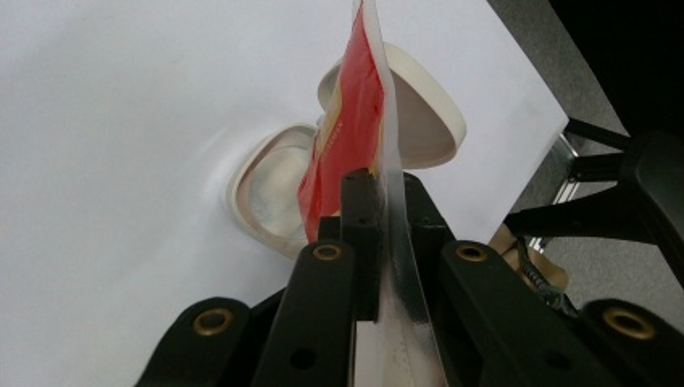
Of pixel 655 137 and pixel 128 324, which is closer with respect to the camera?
pixel 128 324

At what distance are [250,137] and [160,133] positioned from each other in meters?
0.069

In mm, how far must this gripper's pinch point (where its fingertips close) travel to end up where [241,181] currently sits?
109

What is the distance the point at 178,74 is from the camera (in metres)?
0.276

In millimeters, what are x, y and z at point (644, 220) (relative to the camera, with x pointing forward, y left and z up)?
(395, -344, -30)

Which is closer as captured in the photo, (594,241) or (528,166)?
(528,166)

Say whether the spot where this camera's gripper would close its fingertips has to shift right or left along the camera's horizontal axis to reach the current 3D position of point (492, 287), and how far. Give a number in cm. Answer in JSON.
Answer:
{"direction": "right", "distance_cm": 1.8}

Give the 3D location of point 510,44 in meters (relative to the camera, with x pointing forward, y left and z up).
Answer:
(0.407, -0.197, 0.175)

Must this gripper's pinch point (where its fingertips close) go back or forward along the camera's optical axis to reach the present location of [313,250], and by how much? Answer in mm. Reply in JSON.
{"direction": "back", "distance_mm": 35}

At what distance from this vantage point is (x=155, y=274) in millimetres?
271

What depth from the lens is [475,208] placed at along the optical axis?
39.2 cm

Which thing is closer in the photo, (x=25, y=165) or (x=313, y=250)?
(x=313, y=250)

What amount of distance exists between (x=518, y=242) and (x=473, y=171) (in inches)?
6.70

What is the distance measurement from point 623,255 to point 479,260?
197.8cm

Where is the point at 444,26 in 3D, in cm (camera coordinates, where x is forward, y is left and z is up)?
(37.1, -10.9, 17.8)

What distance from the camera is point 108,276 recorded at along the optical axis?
0.259 meters

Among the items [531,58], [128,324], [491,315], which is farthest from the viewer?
[531,58]

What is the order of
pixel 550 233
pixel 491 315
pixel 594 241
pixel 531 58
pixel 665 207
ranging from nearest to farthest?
pixel 491 315 → pixel 665 207 → pixel 550 233 → pixel 531 58 → pixel 594 241

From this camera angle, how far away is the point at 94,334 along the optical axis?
0.841 ft

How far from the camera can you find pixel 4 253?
23.6 cm

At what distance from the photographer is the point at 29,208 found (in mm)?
241

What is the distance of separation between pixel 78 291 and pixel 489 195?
1.297 feet

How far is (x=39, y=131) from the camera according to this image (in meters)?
0.243

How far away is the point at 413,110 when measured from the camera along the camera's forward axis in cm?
16.2

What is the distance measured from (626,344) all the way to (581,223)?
1.764 ft

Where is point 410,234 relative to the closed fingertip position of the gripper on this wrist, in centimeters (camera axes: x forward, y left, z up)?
(-2.8, -0.7, -0.8)

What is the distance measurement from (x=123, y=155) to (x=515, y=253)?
1.492 feet
